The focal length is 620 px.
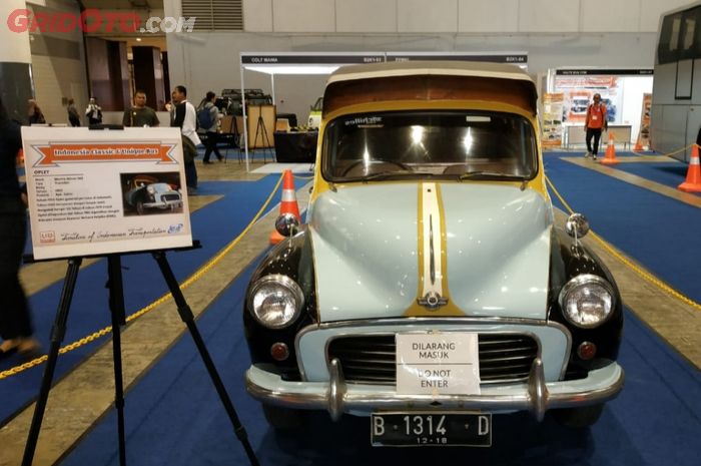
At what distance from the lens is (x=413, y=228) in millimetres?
3070

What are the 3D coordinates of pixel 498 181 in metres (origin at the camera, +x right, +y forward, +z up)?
(0.91, 3.85, 0.32)

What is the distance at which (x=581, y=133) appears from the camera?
2208 centimetres

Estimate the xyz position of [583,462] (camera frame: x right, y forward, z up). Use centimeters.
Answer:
(118, 317, -117)

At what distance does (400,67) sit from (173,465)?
9.57ft

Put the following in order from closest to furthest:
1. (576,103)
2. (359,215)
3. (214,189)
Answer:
(359,215)
(214,189)
(576,103)

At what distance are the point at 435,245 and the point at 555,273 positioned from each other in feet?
1.95

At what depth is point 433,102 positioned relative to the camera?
422cm

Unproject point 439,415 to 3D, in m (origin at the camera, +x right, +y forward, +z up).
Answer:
(0.38, 2.68, -0.78)

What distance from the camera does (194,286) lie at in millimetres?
6152

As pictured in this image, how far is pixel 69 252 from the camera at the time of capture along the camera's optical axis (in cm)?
267

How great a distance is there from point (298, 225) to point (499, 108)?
1.55 m

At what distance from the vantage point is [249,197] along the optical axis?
1177 centimetres

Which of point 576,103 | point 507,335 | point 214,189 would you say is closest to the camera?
point 507,335

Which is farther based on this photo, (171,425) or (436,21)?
(436,21)

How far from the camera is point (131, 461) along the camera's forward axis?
10.5ft

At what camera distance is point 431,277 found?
286 cm

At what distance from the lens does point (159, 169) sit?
278 centimetres

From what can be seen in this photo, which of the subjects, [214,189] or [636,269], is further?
[214,189]

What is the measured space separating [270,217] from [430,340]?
23.3 ft

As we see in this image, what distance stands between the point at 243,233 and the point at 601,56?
74.9 ft

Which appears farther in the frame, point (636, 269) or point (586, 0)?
point (586, 0)

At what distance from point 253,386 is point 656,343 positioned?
10.6ft
